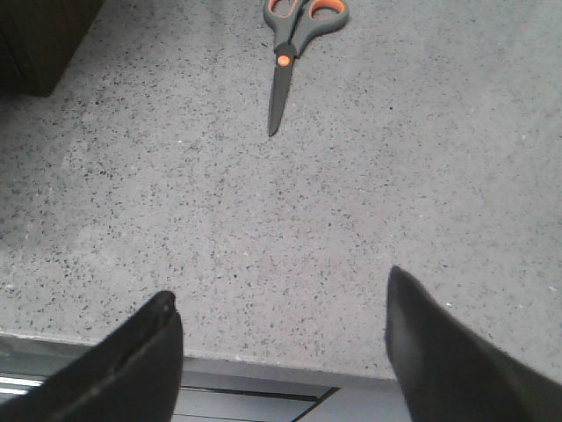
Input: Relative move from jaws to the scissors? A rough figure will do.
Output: Right 1 cm; up 8 cm; forward 33 cm.
